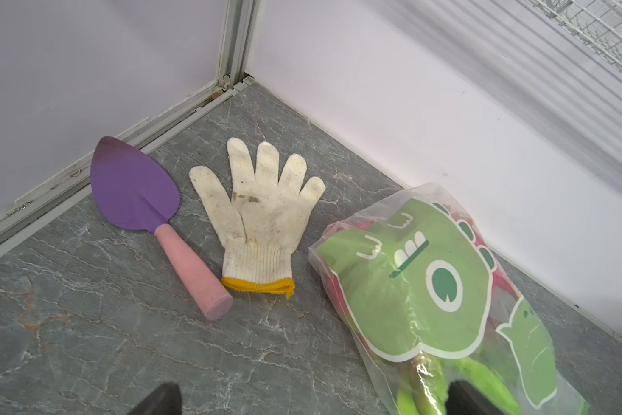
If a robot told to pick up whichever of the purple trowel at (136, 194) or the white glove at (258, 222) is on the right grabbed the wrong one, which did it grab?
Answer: the purple trowel
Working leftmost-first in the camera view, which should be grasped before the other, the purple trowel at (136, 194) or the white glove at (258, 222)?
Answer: the purple trowel
